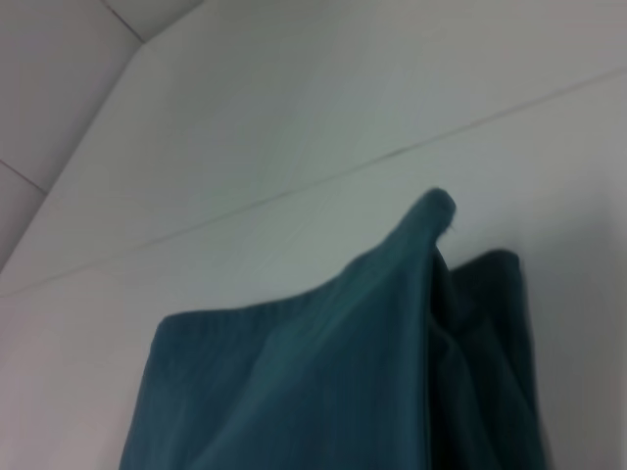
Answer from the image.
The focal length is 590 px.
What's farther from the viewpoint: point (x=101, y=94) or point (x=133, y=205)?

point (x=101, y=94)

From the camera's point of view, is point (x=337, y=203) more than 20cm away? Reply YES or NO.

YES

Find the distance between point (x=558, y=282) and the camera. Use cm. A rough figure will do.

about 29cm

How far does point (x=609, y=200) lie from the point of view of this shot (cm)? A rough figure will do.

about 30cm

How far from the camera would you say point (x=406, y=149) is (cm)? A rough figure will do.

about 43cm

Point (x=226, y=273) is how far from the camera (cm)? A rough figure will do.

about 48cm

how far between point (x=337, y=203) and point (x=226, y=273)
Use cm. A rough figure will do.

about 11cm

